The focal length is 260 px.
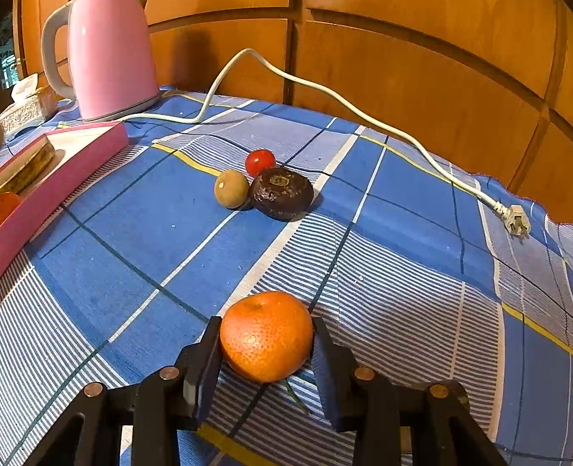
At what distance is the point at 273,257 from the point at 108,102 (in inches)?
13.91

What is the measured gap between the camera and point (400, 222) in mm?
192

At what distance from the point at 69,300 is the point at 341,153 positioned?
0.265 meters

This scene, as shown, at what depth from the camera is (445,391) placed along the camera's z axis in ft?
0.210

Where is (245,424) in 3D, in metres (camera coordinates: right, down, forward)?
(-0.016, 0.080, 0.087)

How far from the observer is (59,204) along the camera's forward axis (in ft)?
0.530

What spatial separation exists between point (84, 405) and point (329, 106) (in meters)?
0.418

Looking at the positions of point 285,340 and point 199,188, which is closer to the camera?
point 285,340

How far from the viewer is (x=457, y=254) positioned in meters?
0.174

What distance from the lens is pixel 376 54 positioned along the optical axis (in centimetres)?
28.1

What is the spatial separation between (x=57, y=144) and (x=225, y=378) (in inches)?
14.93

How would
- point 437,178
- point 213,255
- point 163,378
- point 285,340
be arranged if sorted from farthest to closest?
1. point 437,178
2. point 213,255
3. point 285,340
4. point 163,378

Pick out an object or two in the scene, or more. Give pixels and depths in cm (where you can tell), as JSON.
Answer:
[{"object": "tissue box", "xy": [25, 109]}, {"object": "tan fruit", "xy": [232, 188], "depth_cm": 17.4}, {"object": "dark fruit", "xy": [282, 192], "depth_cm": 17.2}, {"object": "red tomato", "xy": [260, 161], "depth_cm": 20.0}, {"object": "plug", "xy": [515, 218]}, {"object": "tangerine", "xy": [265, 336], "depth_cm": 9.2}]

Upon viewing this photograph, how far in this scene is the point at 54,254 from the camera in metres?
0.129

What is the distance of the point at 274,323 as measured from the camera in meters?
0.095

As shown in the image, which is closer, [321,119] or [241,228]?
[241,228]

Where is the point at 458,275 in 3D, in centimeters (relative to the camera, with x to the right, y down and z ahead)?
(12.7, 2.8, 15.9)

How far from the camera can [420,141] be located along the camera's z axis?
32.8 centimetres
